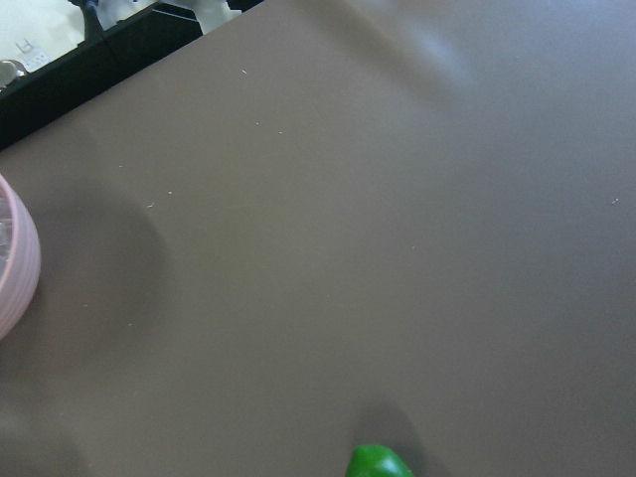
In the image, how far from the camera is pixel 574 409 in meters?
0.391

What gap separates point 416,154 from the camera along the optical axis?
1.576 feet

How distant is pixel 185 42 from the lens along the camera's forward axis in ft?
1.817

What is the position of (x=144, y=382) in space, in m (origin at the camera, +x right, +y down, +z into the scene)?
(-0.154, 0.125, 0.410)

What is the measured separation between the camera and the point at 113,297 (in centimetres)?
43.8

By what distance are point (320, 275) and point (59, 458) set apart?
0.273 meters

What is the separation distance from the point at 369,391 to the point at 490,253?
0.566ft

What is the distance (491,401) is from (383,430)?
96 millimetres

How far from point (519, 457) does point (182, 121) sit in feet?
1.498

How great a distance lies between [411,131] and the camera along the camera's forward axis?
49.0cm

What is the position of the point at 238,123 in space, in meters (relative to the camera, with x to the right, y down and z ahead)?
(-0.087, -0.127, 0.500)

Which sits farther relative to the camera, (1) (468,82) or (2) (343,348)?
(1) (468,82)

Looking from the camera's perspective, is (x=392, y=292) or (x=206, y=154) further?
(x=206, y=154)

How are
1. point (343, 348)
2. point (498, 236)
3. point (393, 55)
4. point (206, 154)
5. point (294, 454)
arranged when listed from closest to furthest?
1. point (294, 454)
2. point (343, 348)
3. point (498, 236)
4. point (206, 154)
5. point (393, 55)

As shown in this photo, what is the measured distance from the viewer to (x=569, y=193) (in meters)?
0.460

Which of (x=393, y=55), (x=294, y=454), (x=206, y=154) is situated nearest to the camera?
(x=294, y=454)

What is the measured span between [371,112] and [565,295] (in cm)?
26.5

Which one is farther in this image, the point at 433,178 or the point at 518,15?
the point at 518,15

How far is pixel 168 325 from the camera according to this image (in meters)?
0.427

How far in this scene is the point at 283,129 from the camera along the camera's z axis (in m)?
0.495

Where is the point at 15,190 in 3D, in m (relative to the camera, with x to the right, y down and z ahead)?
(-0.316, -0.053, 0.481)

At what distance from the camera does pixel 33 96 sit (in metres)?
0.485

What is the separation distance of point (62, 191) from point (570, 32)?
23.20 inches
